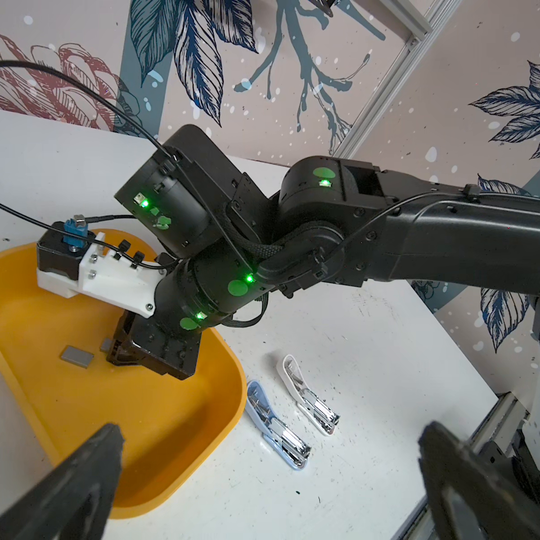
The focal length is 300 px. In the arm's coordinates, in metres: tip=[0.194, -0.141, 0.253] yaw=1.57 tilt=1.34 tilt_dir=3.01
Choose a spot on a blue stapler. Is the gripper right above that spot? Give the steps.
Blue stapler: pixel (276, 425)
Where the gripper would land: below the picture
Error right in the picture ≈ 0.131 m
Error up in the picture ≈ 0.107 m
Picture right, in the arm's axes = (cos(yaw), sin(yaw)) = (cos(1.57), sin(1.57)) = (0.001, 1.000)
Picture up, in the arm's axes = (-sin(yaw), cos(yaw)) = (-1.000, 0.001)
Move = error right × picture right + error up × picture up = 0.131 × (0.001, 1.000) + 0.107 × (-1.000, 0.001) = (-0.107, 0.131) m
New position = tip + move = (0.194, -0.141) + (-0.107, 0.131) = (0.087, -0.010) m
Distance to move = √((-0.107)² + 0.131²) = 0.169 m
Lined up (within 0.02 m)? 0.169 ≥ 0.02, so no
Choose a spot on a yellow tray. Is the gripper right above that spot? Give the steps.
Yellow tray: pixel (40, 346)
Where the gripper would land: below the picture
Error right in the picture ≈ -0.124 m
Error up in the picture ≈ 0.137 m
Picture right, in the arm's axes = (cos(yaw), sin(yaw)) = (cos(1.57), sin(1.57)) = (0.001, 1.000)
Picture up, in the arm's axes = (-sin(yaw), cos(yaw)) = (-1.000, 0.001)
Move = error right × picture right + error up × picture up = -0.124 × (0.001, 1.000) + 0.137 × (-1.000, 0.001) = (-0.137, -0.124) m
New position = tip + move = (0.194, -0.141) + (-0.137, -0.124) = (0.057, -0.265) m
Distance to move = √((-0.137)² + (-0.124)²) = 0.185 m
Lined up (within 0.02 m)? 0.185 ≥ 0.02, so no
